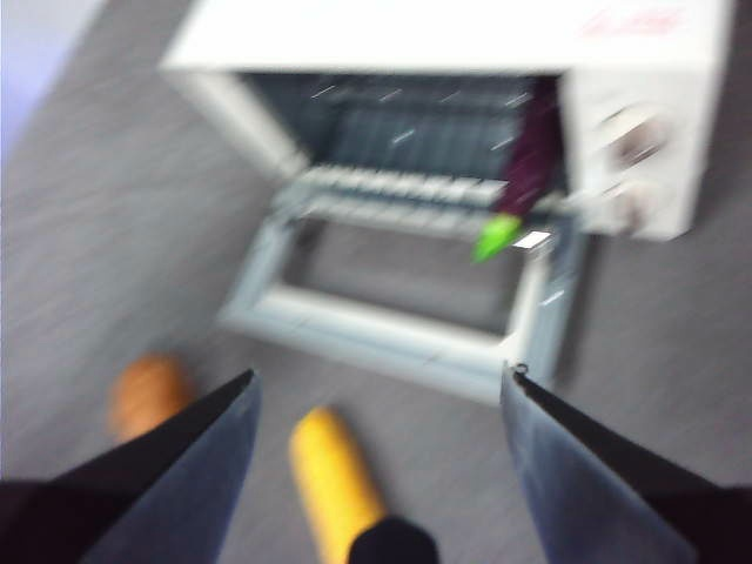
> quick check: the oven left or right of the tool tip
My answer: right.
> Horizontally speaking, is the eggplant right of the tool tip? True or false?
true
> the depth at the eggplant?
That's 36.5 centimeters.
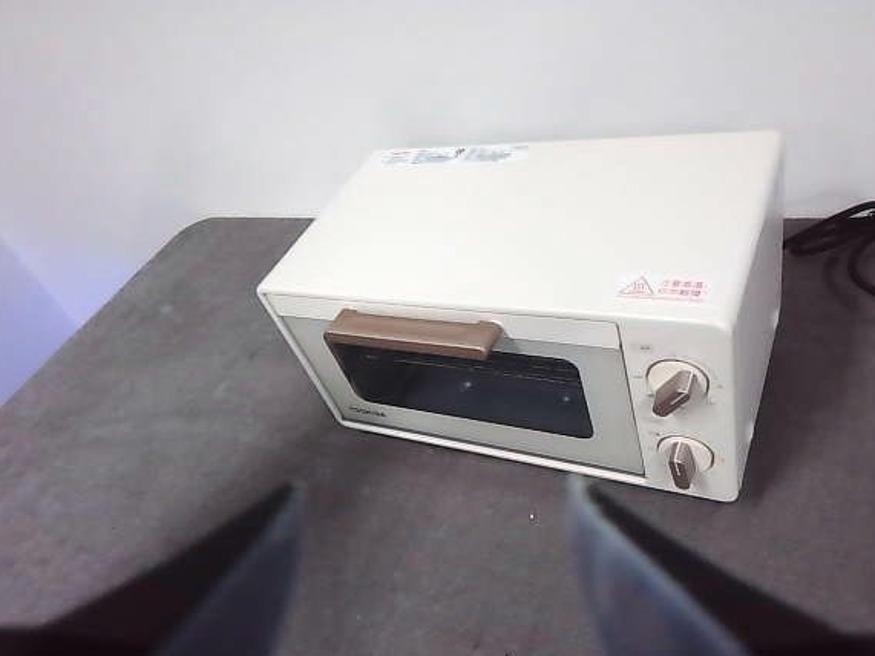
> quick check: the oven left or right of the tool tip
My answer: right.
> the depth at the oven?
That's 44.3 centimeters.
